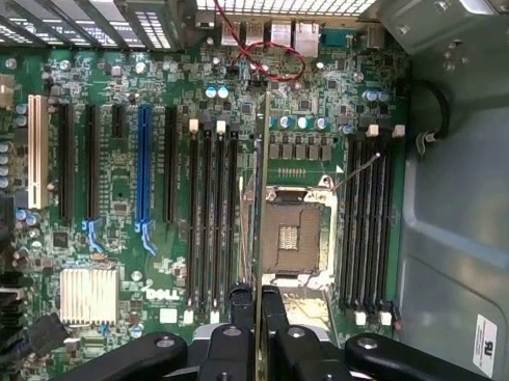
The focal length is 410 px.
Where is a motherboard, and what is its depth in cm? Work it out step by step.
Location: (133, 164)
Opposite edges: (15, 219), (401, 194)
Size in the image = sqrt((401 - 15)^2 + (219 - 194)^2) = 387 px
True size ≈ 30.7 cm
Distance from the camera = focal length * true size / size in the image = 410 * 30.7 / 387 = 32.5 cm
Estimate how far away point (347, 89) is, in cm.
32.3
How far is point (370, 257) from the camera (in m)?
0.328
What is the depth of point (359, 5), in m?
0.260
